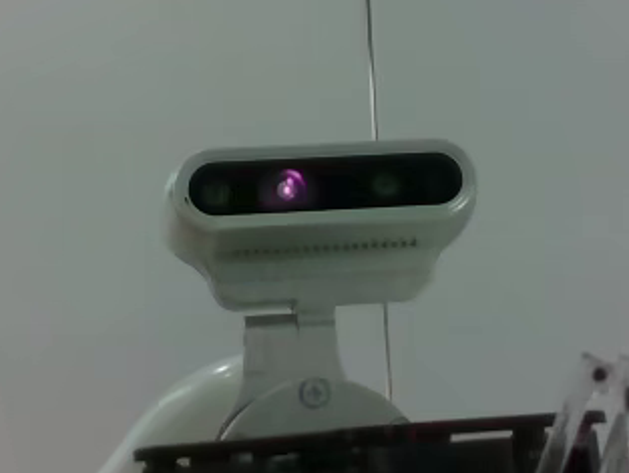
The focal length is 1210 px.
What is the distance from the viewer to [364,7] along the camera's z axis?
0.903 meters

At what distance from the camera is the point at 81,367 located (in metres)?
0.815

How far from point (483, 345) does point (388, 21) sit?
24.9cm

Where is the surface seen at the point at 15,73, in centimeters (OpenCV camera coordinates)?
(-21.4, -11.7, 86.7)

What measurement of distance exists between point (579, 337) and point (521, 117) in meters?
0.164

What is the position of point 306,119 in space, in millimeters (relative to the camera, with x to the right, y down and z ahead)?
(-6, -84, 874)

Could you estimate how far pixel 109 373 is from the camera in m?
0.816

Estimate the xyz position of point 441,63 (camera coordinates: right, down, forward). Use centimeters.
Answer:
(9.4, -12.8, 89.4)

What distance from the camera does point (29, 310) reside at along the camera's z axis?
822 millimetres

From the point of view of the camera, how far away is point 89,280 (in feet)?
2.726

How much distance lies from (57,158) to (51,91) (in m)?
0.051

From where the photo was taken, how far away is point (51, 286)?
828mm

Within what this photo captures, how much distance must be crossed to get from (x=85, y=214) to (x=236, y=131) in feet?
0.398

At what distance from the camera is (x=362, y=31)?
897 millimetres

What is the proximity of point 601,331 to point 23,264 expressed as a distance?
40.1cm

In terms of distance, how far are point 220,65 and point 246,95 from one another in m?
0.030

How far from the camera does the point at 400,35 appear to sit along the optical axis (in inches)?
35.35

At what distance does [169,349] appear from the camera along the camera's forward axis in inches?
32.44
